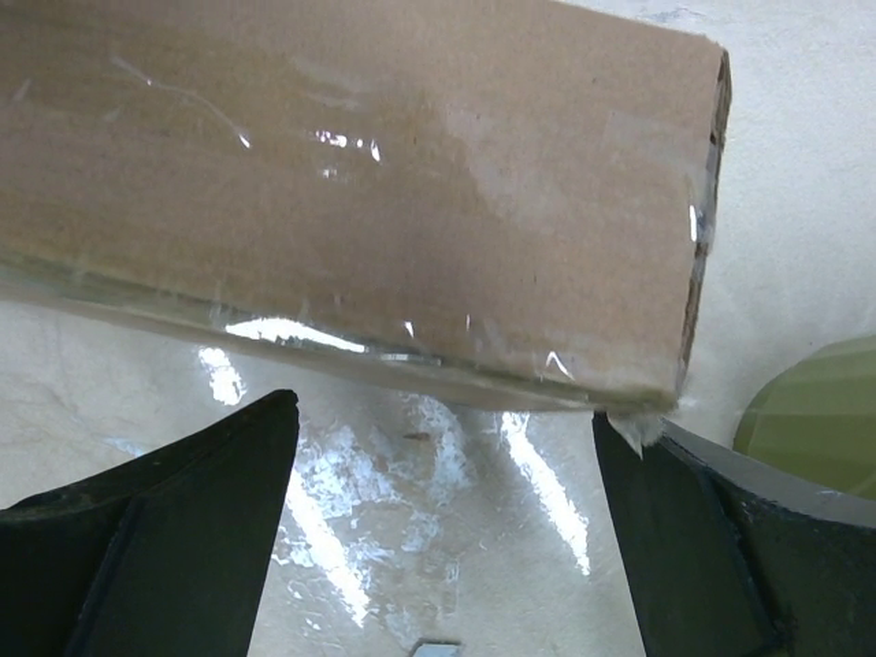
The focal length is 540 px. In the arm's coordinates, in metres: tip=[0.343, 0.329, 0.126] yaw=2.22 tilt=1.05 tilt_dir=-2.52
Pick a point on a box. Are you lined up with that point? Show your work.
Box: at (448, 199)
Where the gripper would land if lowered straight down: (443, 401)
Error right in the picture ≈ -0.002 m
Error up in the picture ≈ 0.027 m
Picture right, in the arm's axes = (cos(yaw), sin(yaw)) = (cos(2.22), sin(2.22)) = (-0.605, 0.797)
Picture up, in the arm's axes = (-sin(yaw), cos(yaw)) = (-0.797, -0.605)
Move = error right × picture right + error up × picture up = -0.002 × (-0.605, 0.797) + 0.027 × (-0.797, -0.605) = (-0.020, -0.018) m
Target = tip + move = (0.343, 0.329) + (-0.020, -0.018) = (0.323, 0.311) m
Length of the move = √((-0.020)² + (-0.018)²) = 0.027 m
Lined up (within 0.02 m)? 0.027 ≥ 0.02, so no
